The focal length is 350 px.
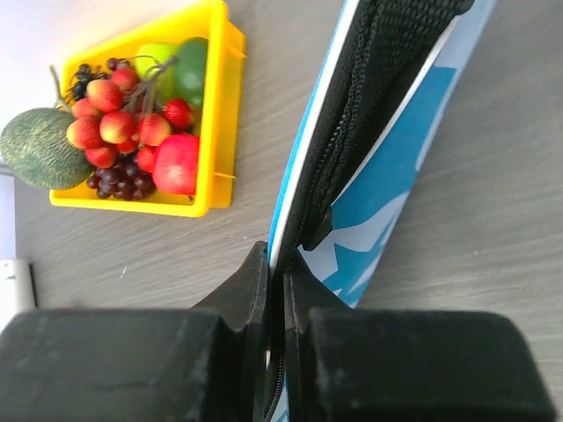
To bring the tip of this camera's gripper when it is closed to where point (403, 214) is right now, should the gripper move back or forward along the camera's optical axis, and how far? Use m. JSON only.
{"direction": "forward", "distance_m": 0.160}

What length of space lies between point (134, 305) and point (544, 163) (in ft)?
1.74

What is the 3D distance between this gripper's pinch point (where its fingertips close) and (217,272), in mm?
297

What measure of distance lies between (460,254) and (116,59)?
53.5cm

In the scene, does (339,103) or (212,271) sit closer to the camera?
(339,103)

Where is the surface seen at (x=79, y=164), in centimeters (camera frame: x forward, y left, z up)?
(49.6, 29.5, 6.6)

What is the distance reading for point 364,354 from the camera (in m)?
0.03

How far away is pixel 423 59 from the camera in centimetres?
11.9

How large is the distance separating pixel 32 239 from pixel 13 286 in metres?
0.11

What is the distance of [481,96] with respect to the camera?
283mm

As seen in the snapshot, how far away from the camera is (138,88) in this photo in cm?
40.9

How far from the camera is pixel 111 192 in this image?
1.572 ft

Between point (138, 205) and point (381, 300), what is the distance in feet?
1.00

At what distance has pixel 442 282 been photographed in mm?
287

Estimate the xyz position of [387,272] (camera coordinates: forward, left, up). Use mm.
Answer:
(313, -95, -56)

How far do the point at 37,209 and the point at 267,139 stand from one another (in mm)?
623

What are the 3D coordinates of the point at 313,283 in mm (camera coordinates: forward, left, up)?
(99, -9, -21)

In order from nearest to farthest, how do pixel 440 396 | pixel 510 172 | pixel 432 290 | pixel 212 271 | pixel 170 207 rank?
pixel 440 396
pixel 510 172
pixel 432 290
pixel 170 207
pixel 212 271

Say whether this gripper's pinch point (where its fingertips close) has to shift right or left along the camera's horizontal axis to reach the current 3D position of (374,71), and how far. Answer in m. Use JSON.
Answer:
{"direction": "right", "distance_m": 0.031}

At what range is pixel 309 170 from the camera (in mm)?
102

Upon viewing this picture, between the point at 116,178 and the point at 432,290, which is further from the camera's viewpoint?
the point at 116,178

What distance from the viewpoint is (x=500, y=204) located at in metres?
0.27

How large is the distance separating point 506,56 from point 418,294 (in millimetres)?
208

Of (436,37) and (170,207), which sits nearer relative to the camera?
(436,37)

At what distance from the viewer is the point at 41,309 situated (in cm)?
69.4

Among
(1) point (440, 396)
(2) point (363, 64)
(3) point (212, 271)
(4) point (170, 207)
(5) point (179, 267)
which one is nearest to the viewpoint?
(1) point (440, 396)

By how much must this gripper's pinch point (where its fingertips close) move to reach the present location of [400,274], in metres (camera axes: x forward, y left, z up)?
(0.157, -0.108, -0.039)
